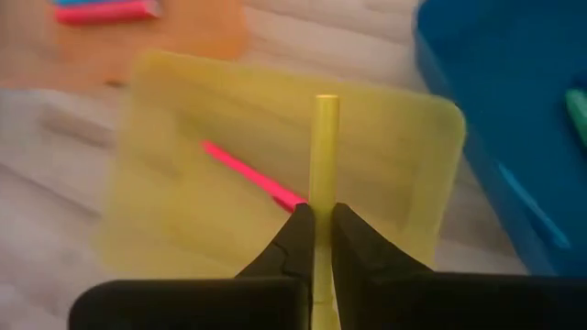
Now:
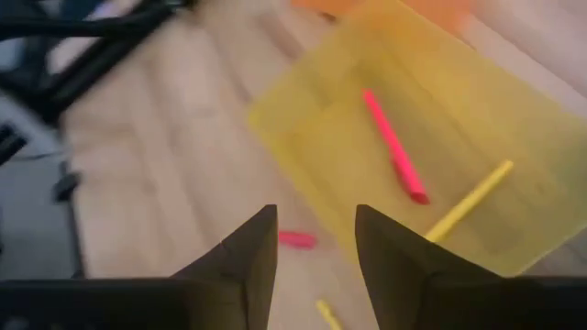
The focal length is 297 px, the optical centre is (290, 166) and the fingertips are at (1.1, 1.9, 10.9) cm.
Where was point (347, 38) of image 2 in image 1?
[147, 98]
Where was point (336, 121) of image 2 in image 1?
[198, 186]
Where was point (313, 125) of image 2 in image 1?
[179, 202]
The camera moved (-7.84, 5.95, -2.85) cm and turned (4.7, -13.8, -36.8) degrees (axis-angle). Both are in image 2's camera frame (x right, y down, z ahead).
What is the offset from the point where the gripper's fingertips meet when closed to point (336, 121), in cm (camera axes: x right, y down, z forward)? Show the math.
Match in image 1: (198, 186)
Lens distortion: small
Without the rotation = (198, 186) rotated by (-4.7, 13.8, 36.8) degrees = (266, 173)
Shift in x = 266 - 336 = -70 px
Pixels from centre = 266 - 290 = -24 px
Depth = (focal length * move right - pixels from centre * move ahead) / shift = (297 * (-7.84) - (-24) * (-2.85)) / (-70) = (-2328.48 - 68.4) / (-70) = -2396.88 / (-70) = 34.2 cm
Right of the camera = (x - centre x) * depth / focal length = (336 - 290) * 34.2 / 297 = 5.3 cm
Down from the camera = (y - centre y) * depth / focal length = (121 - 166) * 34.2 / 297 = -5.2 cm
Offset = (right, down, depth) - fingertips = (5.3, -5.2, 34.2) - (1.1, 1.9, 10.9) = (4.2, -7.1, 23.3) cm
Would closing now pinch that exact spot? no
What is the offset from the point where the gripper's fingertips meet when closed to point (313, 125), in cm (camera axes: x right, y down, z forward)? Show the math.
Match in image 1: (179, 202)
Lens distortion: small
Without the rotation = (179, 202) rotated by (-4.7, 13.8, 36.8) degrees = (244, 174)
Shift in x = 244 - 313 = -69 px
Pixels from centre = 244 - 290 = -46 px
Depth = (focal length * move right - pixels from centre * move ahead) / shift = (297 * (-7.84) - (-46) * (-2.85)) / (-69) = (-2328.48 - 131.1) / (-69) = -2459.58 / (-69) = 35.6 cm
Right of the camera = (x - centre x) * depth / focal length = (313 - 290) * 35.6 / 297 = 2.8 cm
Down from the camera = (y - centre y) * depth / focal length = (125 - 166) * 35.6 / 297 = -4.9 cm
Offset = (right, down, depth) - fingertips = (2.8, -4.9, 35.6) - (1.1, 1.9, 10.9) = (1.7, -6.8, 24.7) cm
Would closing now pinch that exact spot? no
